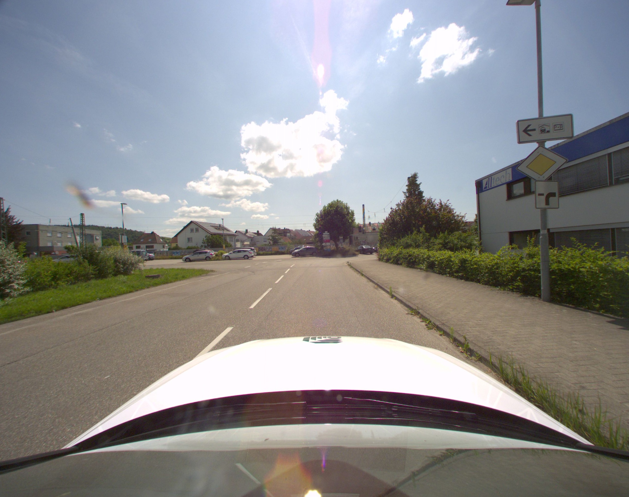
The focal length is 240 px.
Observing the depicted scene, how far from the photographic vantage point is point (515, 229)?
1373 cm

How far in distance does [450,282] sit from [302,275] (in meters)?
7.42

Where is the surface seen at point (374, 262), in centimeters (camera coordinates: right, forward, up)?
(427, 1813, -120)

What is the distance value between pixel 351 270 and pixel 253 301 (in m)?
9.41

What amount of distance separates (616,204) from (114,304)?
61.1 feet

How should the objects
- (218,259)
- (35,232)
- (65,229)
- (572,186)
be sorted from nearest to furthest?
1. (572,186)
2. (218,259)
3. (35,232)
4. (65,229)

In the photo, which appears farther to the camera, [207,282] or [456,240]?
[456,240]

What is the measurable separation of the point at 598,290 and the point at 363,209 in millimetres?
61042

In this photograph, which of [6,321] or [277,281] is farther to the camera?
[277,281]

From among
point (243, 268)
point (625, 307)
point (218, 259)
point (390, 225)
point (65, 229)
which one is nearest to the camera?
point (625, 307)

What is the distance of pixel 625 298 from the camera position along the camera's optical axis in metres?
3.87

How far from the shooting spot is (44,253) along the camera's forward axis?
12126 millimetres

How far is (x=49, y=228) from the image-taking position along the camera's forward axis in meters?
68.0

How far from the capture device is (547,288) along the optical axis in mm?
5342

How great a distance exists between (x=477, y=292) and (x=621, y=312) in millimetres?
2436

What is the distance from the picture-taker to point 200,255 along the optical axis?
3364 cm

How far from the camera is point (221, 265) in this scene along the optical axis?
27240 millimetres

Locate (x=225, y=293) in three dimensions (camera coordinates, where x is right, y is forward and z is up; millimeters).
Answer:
(-3445, 8680, -1700)

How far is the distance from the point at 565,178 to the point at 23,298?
78.9 ft

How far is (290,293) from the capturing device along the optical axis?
310 inches

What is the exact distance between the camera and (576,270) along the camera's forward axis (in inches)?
188

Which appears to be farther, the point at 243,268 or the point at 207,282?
the point at 243,268

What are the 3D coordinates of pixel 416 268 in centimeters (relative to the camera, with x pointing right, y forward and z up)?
(513, 1243, -113)
